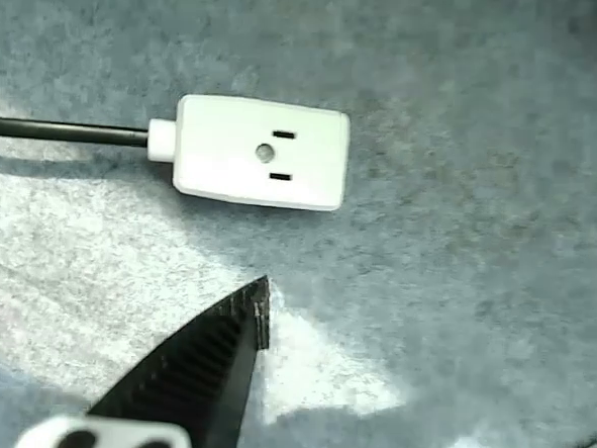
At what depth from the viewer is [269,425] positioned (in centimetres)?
16.3

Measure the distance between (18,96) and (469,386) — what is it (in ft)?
0.593

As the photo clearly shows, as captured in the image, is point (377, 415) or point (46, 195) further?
point (377, 415)

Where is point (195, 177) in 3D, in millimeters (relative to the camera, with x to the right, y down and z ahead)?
(-28, -13, 125)

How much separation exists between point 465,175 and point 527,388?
8.5cm

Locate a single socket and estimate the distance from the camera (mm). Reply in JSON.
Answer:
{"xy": [261, 166], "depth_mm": 128}

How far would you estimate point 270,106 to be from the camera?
0.127 meters

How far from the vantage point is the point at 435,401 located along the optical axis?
169 millimetres

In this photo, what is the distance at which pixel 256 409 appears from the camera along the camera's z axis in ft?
0.532

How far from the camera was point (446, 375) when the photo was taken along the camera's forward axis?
16.8cm

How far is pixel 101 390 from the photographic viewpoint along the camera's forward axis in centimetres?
15.5

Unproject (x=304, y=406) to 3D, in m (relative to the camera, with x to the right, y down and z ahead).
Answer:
(0.002, 0.065, 0.164)

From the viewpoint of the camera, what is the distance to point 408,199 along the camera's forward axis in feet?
0.517

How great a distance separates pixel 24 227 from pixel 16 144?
26 millimetres

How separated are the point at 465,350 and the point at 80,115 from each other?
0.153 meters

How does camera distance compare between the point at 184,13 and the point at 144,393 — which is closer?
the point at 144,393

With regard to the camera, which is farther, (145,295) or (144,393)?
(145,295)

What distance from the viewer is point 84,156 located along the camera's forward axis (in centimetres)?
14.3
